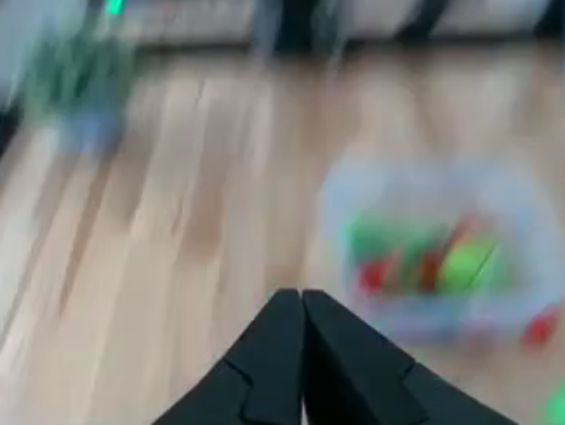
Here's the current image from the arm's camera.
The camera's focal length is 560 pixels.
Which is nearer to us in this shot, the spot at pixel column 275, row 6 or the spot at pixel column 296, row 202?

spot at pixel column 296, row 202

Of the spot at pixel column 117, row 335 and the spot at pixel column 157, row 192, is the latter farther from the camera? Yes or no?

yes

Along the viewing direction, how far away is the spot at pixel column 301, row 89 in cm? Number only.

75.9

